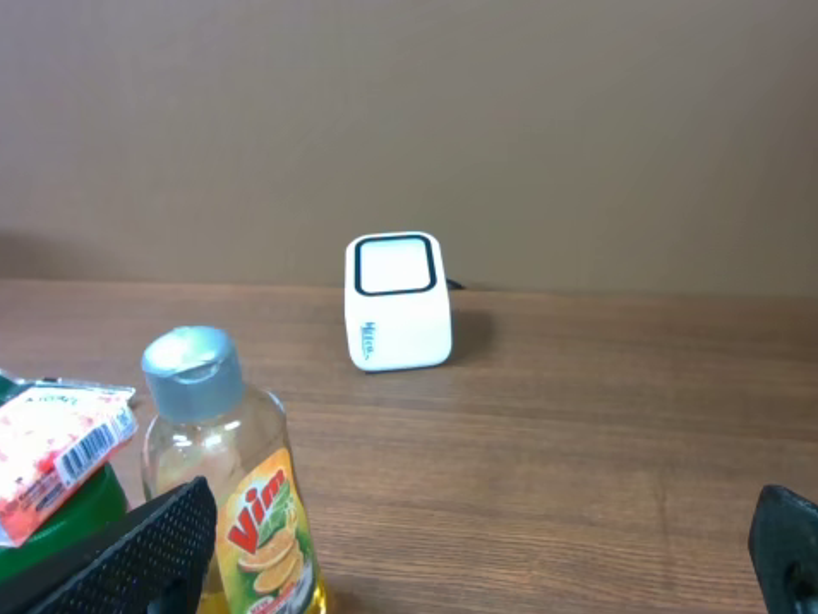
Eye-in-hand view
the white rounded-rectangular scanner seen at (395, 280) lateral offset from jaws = left: 8 cm
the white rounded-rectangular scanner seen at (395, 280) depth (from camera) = 50 cm
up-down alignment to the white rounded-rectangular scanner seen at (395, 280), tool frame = down: 11 cm
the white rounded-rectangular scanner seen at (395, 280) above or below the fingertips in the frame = above
